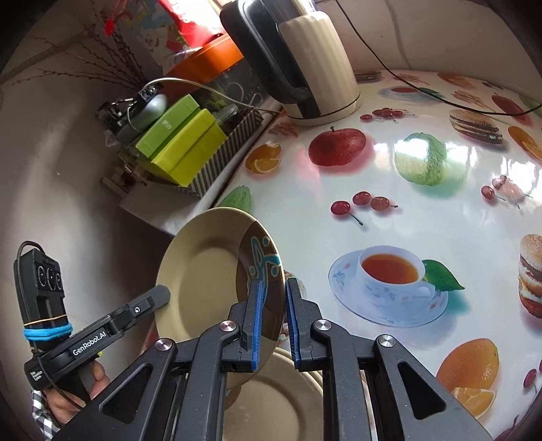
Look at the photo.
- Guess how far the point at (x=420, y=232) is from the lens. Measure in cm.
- I'd say 15.2 cm.
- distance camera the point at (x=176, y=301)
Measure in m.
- I'd say 0.178 m.
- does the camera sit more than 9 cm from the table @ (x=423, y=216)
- Yes.
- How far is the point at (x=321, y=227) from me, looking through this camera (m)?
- Approximately 0.209 m.
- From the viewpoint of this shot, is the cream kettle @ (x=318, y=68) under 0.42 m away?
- Yes.
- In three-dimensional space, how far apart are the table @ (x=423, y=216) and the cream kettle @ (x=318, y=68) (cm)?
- Straight line: 23.4 cm.
